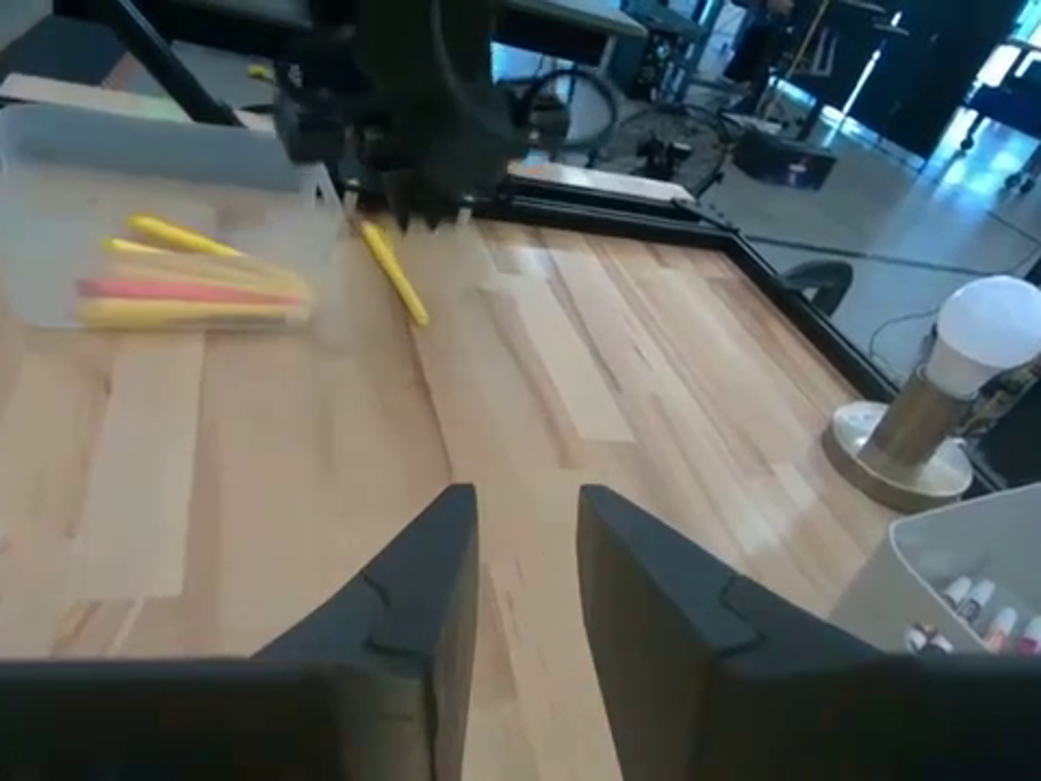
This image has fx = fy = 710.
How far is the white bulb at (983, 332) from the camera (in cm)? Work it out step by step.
Real size ≈ 5.5 cm
Edge pixels: (959, 291), (1006, 369)
Size in pixels = √((1006 − 959)² + (369 − 291)²) = 91 px
Depth = focal length × real size ÷ size in pixels = 710 × 5.5 ÷ 91 = 42.9 cm
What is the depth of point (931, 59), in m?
4.374
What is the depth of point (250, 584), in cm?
31.1
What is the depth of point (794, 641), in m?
0.062
